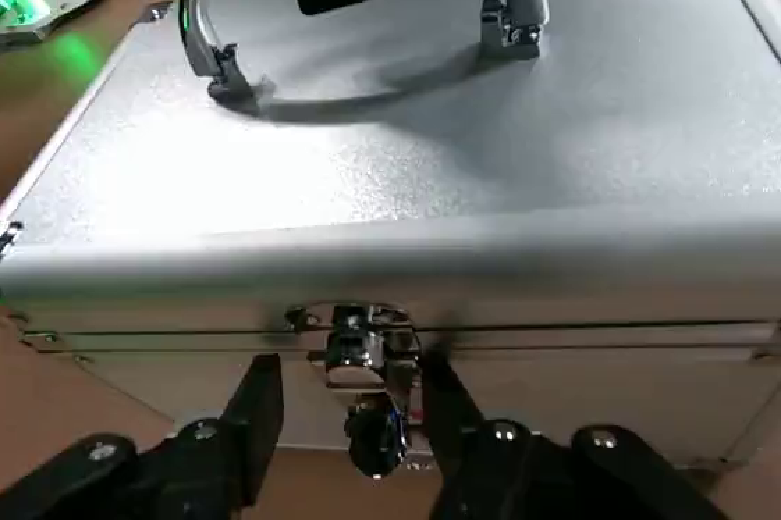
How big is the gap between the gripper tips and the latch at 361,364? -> 3 cm.
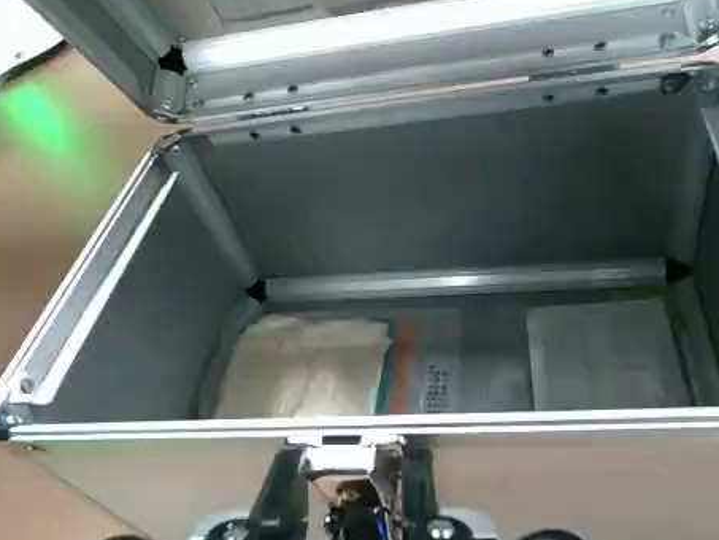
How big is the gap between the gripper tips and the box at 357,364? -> 16 cm.
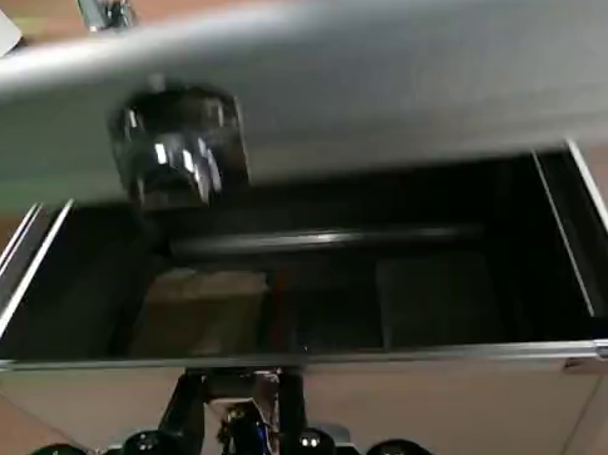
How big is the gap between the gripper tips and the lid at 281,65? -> 10 cm.
